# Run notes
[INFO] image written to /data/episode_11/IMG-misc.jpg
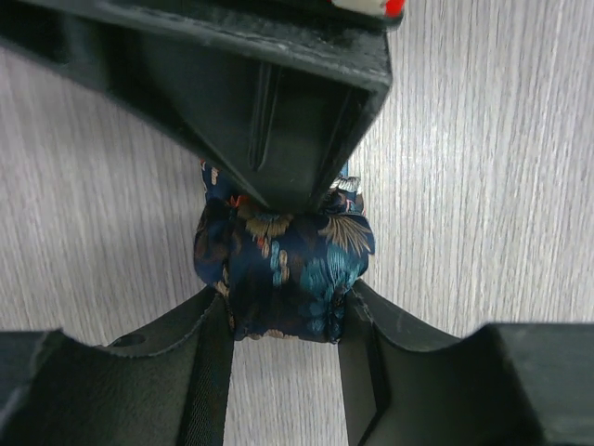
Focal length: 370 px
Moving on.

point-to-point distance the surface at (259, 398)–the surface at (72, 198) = 5.0 in
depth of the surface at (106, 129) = 5.8 in
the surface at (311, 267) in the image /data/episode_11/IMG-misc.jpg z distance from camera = 4.1 in
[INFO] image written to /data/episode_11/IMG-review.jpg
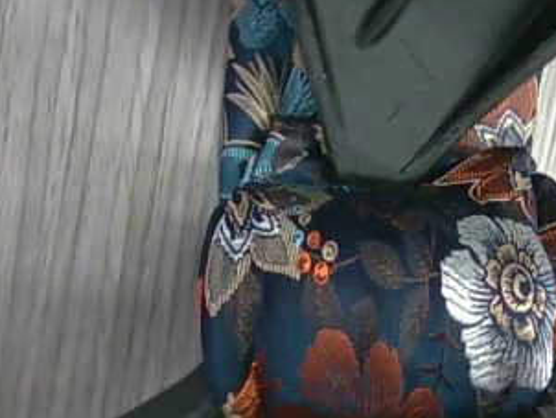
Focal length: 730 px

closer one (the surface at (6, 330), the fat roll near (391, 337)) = the fat roll near (391, 337)
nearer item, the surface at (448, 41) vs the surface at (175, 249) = the surface at (448, 41)
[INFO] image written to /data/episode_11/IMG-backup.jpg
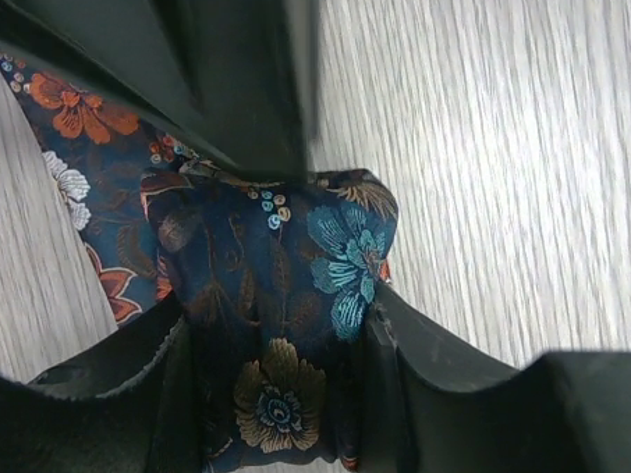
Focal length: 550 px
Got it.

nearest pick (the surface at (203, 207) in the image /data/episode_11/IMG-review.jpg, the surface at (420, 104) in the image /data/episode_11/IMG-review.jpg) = the surface at (420, 104) in the image /data/episode_11/IMG-review.jpg
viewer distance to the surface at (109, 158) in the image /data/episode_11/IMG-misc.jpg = 5.9 in
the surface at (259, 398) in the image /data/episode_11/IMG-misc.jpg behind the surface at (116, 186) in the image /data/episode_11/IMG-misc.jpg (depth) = 1.1 in
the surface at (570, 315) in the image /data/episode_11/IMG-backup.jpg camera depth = 6.5 in
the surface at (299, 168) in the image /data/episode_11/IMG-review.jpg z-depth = 5.2 in
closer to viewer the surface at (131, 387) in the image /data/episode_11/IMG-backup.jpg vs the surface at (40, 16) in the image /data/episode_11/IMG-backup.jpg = the surface at (131, 387) in the image /data/episode_11/IMG-backup.jpg
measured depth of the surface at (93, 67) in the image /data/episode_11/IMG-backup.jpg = 4.1 in
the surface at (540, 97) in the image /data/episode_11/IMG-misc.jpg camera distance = 6.0 in
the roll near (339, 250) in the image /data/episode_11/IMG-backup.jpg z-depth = 4.5 in
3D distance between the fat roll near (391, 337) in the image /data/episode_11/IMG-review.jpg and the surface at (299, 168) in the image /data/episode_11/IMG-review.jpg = 1.6 in
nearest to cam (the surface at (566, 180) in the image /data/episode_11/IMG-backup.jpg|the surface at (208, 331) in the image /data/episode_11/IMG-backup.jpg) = the surface at (208, 331) in the image /data/episode_11/IMG-backup.jpg
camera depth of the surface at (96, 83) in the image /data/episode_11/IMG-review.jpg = 6.0 in
